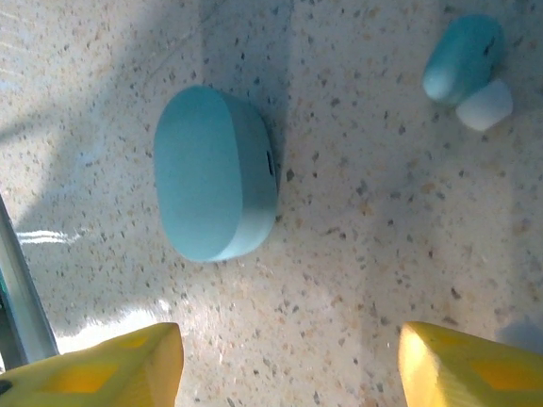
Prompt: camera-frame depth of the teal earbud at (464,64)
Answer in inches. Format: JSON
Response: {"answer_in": 3.3}

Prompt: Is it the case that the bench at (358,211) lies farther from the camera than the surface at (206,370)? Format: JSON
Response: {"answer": false}

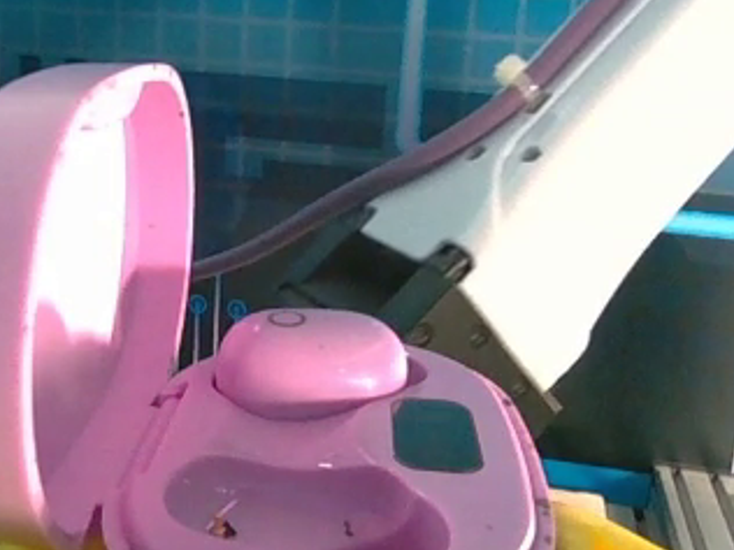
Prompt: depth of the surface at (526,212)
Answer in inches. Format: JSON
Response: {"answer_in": 9.4}

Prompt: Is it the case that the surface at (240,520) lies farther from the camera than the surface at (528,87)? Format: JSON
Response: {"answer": false}

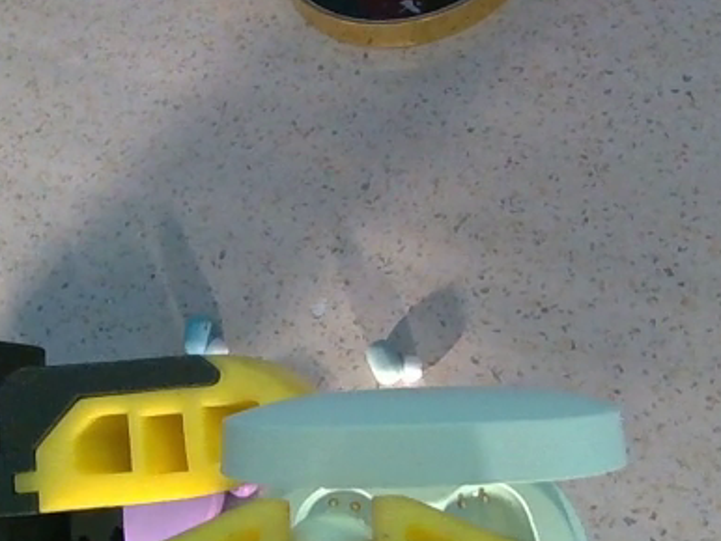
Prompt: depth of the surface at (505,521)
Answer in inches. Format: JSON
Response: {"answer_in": 4.9}

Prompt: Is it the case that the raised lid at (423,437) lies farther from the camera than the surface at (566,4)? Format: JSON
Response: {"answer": false}

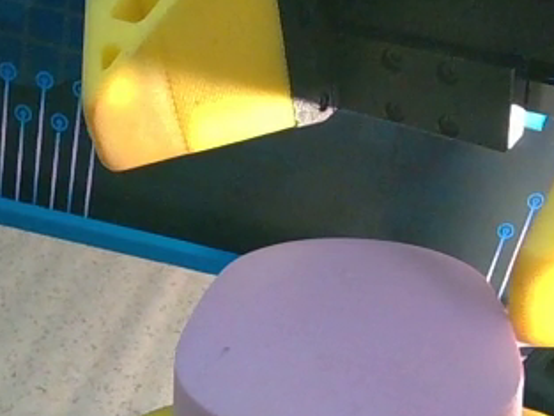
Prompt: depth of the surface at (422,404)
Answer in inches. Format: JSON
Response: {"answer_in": 2.6}

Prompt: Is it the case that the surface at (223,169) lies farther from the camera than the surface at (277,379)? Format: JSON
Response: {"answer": true}

